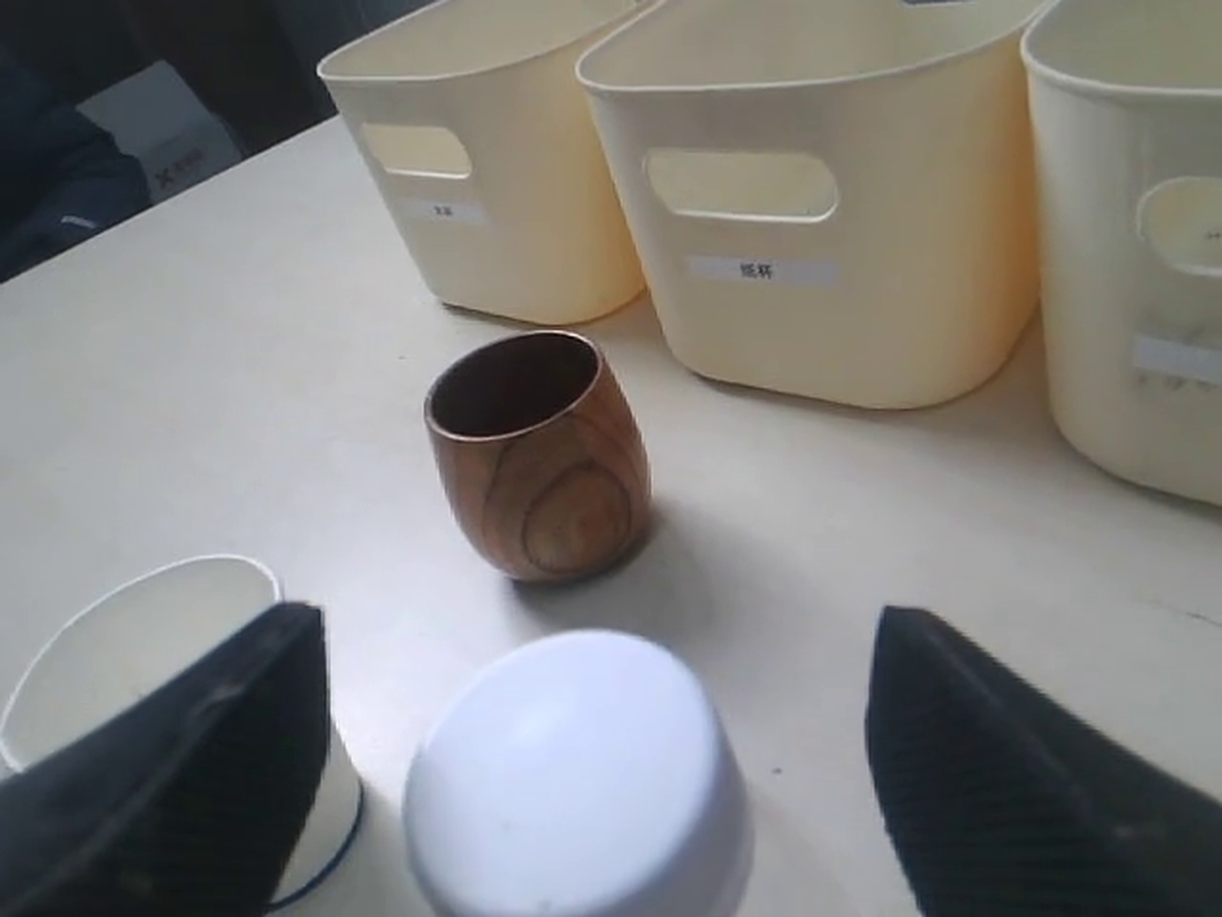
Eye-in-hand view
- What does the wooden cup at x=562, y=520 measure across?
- 2.8 inches
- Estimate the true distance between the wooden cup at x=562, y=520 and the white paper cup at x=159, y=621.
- 5.0 inches
